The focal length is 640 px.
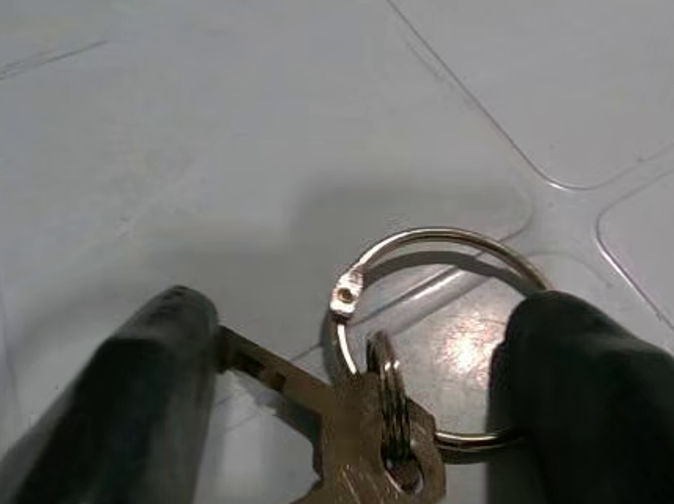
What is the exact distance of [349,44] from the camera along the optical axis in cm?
16.7

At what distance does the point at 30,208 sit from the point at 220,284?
0.05m

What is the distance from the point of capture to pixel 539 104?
154 mm

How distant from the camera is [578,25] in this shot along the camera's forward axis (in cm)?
17.3

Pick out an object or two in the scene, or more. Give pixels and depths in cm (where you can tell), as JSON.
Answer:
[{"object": "white bench", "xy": [120, 116], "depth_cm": 14.9}, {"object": "keys", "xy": [333, 470], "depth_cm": 9.0}, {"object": "steel ring", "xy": [435, 336]}]

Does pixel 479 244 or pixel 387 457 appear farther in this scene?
pixel 479 244

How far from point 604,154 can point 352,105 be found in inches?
2.25

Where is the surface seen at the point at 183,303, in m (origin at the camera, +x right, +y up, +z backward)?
(-0.021, -0.007, -0.085)

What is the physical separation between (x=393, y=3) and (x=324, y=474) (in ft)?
0.44

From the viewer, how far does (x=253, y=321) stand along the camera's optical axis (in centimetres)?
11.4

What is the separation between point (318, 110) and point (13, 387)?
8.8 cm

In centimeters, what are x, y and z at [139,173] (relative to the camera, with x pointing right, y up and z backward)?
(-4.3, 1.7, -13.8)

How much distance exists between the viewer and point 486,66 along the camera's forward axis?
162 mm

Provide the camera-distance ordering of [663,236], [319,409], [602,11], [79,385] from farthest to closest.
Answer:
[602,11]
[663,236]
[319,409]
[79,385]

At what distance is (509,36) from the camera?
0.17m

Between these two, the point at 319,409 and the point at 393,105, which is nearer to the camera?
the point at 319,409

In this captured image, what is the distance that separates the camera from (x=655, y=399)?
70mm

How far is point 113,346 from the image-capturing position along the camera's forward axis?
7.5cm
